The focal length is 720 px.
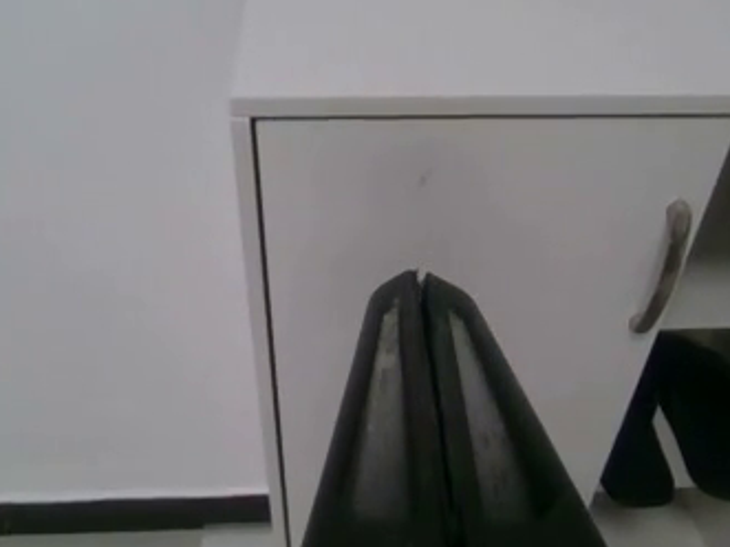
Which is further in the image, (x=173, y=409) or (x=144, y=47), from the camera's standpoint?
(x=173, y=409)

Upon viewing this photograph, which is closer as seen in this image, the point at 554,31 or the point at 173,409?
the point at 554,31

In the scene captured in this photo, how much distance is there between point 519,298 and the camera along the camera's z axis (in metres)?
0.424

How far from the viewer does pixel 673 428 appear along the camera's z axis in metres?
0.737

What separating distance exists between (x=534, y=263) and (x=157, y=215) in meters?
0.408

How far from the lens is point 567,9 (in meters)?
0.442

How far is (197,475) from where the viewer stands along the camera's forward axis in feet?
3.057

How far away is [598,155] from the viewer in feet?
1.212

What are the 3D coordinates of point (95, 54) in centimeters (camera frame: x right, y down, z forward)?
(-21.8, -17.7, 60.0)

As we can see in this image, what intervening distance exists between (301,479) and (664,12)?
14.97 inches

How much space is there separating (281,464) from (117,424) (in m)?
0.443

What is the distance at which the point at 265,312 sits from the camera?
0.402 meters

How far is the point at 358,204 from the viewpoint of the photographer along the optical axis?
371 mm

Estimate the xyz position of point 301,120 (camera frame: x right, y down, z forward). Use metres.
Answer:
(-0.030, -0.070, 0.340)

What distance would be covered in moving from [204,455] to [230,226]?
35.8 centimetres

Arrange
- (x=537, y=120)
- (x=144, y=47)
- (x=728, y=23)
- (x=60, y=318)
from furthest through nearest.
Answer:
(x=60, y=318) > (x=144, y=47) > (x=728, y=23) > (x=537, y=120)

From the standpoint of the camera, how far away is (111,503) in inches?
37.03

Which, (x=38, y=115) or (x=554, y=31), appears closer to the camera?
(x=554, y=31)

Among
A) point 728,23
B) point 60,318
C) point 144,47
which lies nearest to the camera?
point 728,23

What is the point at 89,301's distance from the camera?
0.747 m

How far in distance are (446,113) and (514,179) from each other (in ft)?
0.176

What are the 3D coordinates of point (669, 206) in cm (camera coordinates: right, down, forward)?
(16.3, -3.6, 39.4)
